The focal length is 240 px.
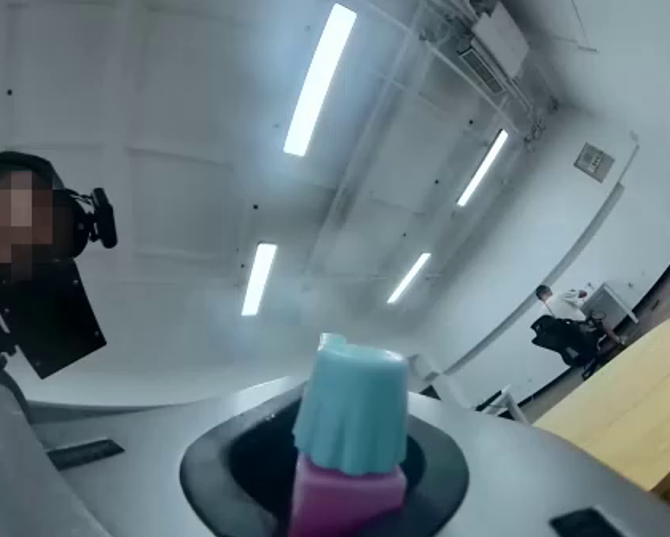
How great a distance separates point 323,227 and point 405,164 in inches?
70.60

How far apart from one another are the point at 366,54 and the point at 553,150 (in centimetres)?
428.4

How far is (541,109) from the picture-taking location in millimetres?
3475

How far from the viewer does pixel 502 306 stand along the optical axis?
15.539 ft

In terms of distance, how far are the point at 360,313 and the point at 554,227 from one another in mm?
4955

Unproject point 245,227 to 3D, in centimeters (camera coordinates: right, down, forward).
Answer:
(-143.4, -65.4, 370.2)

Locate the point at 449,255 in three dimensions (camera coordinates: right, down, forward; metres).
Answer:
(2.927, -0.298, 5.819)

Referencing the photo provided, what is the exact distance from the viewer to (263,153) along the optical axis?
9.891ft

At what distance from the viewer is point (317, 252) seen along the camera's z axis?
4478 mm

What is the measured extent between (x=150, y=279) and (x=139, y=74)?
3.146 m

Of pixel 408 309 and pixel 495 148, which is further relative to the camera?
pixel 408 309

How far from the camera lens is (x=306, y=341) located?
5.535m

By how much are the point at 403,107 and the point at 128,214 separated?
422.4cm

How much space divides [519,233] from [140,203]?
6850 mm

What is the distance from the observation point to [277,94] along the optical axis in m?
2.533

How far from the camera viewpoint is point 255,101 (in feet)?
8.174

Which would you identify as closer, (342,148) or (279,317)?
(342,148)

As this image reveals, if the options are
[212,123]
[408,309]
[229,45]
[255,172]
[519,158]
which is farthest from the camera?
[408,309]

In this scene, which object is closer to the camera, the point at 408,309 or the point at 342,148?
the point at 342,148

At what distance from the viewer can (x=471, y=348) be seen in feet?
17.410

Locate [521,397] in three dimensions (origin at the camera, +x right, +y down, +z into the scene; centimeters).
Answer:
(402.4, 287.9, 421.3)

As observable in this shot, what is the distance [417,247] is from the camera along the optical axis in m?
5.178

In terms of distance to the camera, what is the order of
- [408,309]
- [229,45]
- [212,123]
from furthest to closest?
[408,309], [212,123], [229,45]
